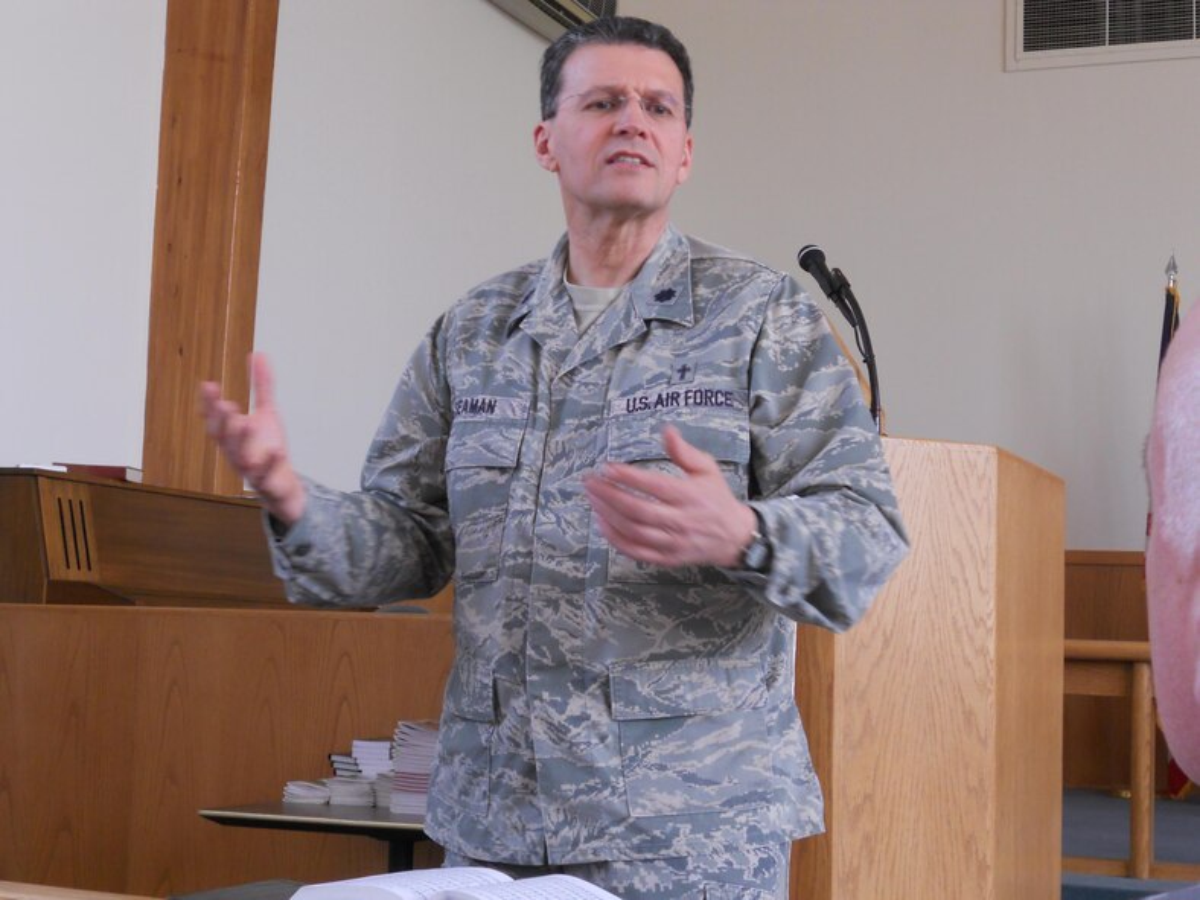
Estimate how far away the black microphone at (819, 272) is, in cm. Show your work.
Edge pixels: (797, 254), (837, 301)
Real size across the view ≈ 14.1 cm
Size in pixels = √((837 - 797)² + (301 - 254)²) = 62 px
Focal length ≈ 1590 px
Depth = focal length · real size / size in pixels = 1590 · 14.1 / 62 = 361.6 cm
